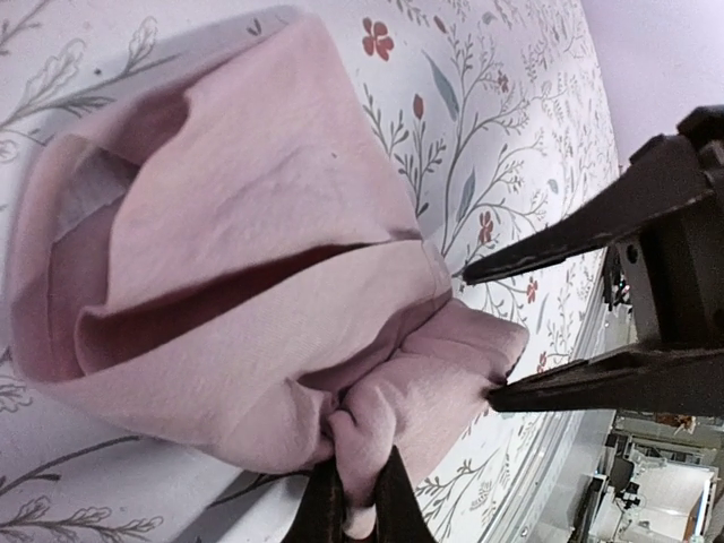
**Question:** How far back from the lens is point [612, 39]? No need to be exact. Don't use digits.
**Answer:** forty-four centimetres

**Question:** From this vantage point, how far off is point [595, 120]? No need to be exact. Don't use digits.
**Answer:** thirty-nine centimetres

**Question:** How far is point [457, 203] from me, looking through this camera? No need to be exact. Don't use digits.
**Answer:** fifteen centimetres

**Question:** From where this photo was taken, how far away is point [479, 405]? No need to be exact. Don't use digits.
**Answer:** eleven centimetres

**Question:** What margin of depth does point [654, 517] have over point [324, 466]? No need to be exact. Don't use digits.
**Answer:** one hundred ninety-eight centimetres

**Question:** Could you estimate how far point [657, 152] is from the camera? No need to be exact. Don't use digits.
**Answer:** eight centimetres

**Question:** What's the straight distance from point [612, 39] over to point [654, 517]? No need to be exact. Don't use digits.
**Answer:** three hundred fifty-seven centimetres

